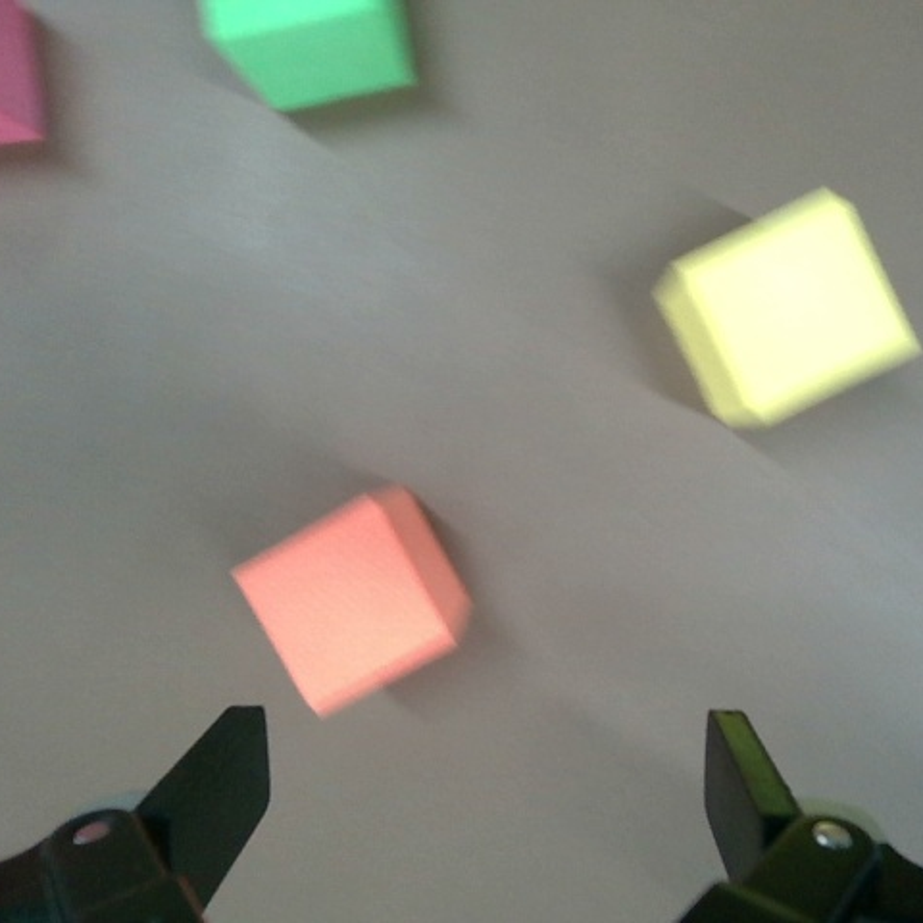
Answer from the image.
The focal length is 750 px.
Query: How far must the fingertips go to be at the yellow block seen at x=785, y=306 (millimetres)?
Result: 186 millimetres
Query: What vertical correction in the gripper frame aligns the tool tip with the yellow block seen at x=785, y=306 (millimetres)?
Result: 111 millimetres up
